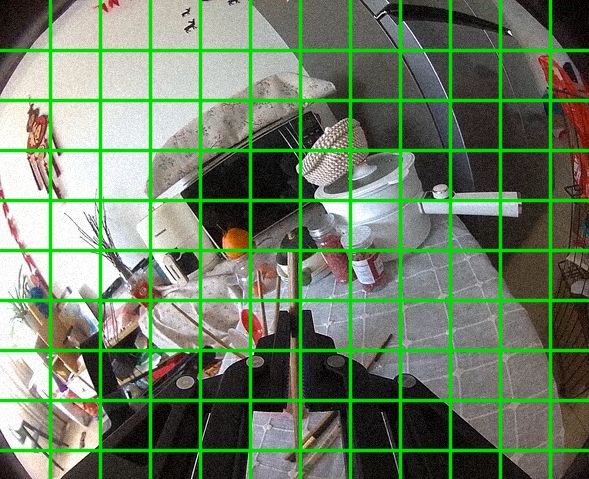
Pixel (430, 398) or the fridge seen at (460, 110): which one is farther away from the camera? The fridge seen at (460, 110) is further away.
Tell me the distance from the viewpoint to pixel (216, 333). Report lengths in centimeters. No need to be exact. Roughly 76 centimetres.
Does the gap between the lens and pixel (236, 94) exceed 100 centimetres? No
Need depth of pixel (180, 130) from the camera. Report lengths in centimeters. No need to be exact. Around 49 centimetres.
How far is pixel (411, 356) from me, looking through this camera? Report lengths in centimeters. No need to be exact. Depth: 28 centimetres.
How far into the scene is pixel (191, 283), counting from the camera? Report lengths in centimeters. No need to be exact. Pixel (191, 283) sits about 72 centimetres away.
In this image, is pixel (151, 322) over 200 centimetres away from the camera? No
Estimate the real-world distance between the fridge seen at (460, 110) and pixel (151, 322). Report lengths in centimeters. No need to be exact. That's roughly 113 centimetres.
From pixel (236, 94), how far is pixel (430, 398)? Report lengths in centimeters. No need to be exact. About 67 centimetres.
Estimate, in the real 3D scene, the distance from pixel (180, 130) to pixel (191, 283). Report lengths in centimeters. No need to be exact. The distance is about 50 centimetres.
